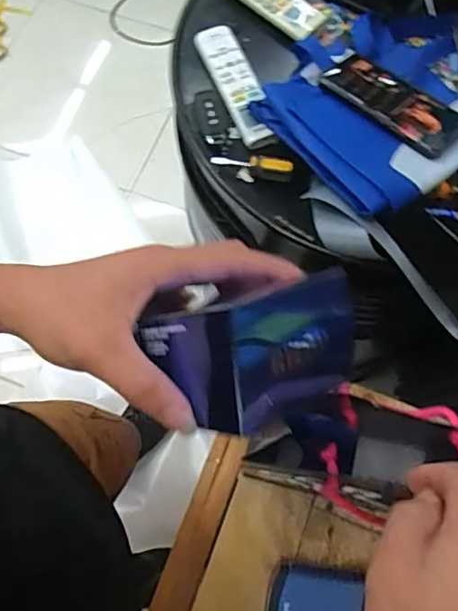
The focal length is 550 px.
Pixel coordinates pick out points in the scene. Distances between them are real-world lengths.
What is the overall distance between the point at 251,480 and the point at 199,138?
16.14 inches

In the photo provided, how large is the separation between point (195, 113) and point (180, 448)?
0.920m

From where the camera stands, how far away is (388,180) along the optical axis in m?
0.557

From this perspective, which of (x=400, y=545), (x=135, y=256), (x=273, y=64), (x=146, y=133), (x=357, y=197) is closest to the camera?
(x=400, y=545)

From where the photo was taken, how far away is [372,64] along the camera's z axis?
0.633 metres

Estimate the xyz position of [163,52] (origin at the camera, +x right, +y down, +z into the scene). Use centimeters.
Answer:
(-20.9, -81.9, 169.1)

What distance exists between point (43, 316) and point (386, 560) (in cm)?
20.7

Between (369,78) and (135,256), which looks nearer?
(135,256)

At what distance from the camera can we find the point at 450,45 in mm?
612

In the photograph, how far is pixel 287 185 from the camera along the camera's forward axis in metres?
0.627

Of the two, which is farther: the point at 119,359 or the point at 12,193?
the point at 12,193

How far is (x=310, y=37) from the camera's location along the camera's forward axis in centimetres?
66.7

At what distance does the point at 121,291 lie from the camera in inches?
11.87

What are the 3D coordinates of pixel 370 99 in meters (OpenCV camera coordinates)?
(0.162, -0.238, 0.605)

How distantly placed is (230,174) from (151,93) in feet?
3.861

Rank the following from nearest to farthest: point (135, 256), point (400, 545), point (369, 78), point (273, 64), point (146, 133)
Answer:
point (400, 545) < point (135, 256) < point (369, 78) < point (273, 64) < point (146, 133)

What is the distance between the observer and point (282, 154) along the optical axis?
632 mm

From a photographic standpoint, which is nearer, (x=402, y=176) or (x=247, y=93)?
(x=402, y=176)

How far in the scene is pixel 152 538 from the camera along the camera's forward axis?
1313 millimetres

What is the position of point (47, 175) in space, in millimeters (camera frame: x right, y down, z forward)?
(-571, -418, 1711)

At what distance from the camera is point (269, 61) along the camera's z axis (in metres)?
0.693

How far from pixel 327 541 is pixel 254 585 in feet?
0.307

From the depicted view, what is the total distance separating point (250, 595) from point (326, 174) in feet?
1.523
